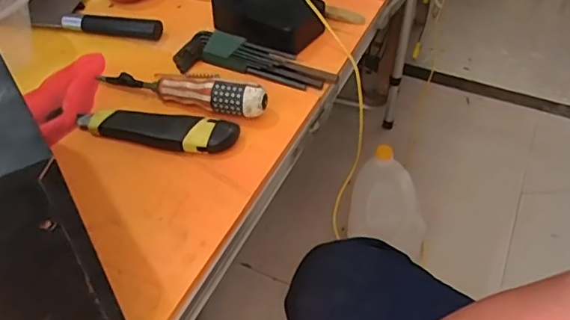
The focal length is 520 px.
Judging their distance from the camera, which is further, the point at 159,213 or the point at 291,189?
the point at 291,189

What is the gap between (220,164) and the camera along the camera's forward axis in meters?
0.473

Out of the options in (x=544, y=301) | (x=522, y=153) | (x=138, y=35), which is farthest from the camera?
(x=522, y=153)

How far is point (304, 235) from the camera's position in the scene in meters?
1.058

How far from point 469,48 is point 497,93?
0.168m

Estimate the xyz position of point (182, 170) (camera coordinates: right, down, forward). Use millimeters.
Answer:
(-93, 9, 469)

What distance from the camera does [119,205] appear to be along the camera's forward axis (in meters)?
0.441

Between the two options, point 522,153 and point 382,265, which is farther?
point 522,153

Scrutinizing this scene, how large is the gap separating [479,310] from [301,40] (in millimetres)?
354

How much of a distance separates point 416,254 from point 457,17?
809 millimetres

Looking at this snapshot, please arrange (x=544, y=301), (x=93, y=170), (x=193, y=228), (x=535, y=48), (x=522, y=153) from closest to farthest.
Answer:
(x=544, y=301), (x=193, y=228), (x=93, y=170), (x=522, y=153), (x=535, y=48)

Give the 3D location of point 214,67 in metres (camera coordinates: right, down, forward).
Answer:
(-0.078, -0.101, 0.570)

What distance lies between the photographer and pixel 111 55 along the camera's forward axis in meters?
0.602

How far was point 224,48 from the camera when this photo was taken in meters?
0.576

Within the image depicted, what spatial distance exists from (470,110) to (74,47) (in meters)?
1.014

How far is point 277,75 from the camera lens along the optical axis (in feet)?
1.838

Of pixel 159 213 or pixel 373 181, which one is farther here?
pixel 373 181

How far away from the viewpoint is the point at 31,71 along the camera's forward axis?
1.901ft

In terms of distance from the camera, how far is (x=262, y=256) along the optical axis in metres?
1.016

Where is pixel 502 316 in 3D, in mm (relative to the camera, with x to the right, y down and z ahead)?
(129, 93, 307)

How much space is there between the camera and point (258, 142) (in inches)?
19.51

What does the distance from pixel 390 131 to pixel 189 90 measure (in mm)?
849

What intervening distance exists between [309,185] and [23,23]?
682mm
